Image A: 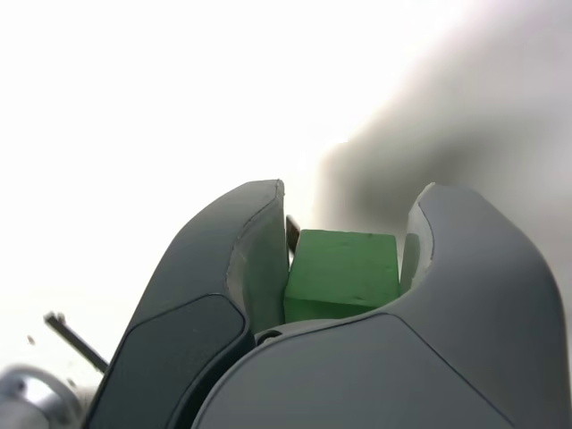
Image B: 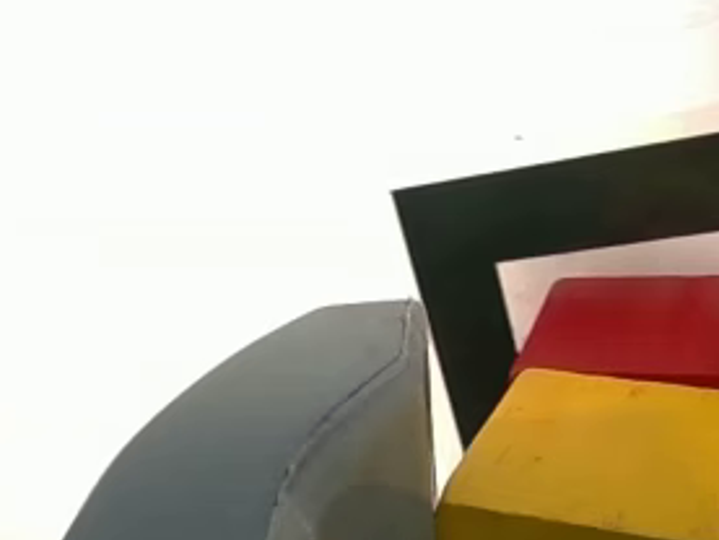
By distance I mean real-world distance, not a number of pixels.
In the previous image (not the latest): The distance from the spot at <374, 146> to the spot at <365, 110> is one inch.
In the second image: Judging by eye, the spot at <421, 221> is eight inches from the camera.
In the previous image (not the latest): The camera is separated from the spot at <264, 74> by eight inches.
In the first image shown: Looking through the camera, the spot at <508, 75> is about seven inches away.
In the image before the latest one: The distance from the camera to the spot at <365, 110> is eight inches.
